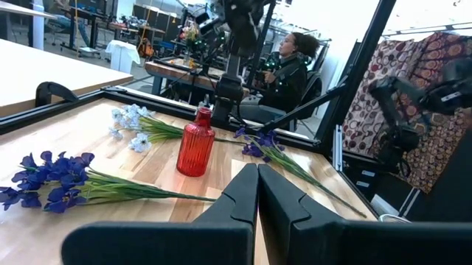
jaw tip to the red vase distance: 33.6 cm.
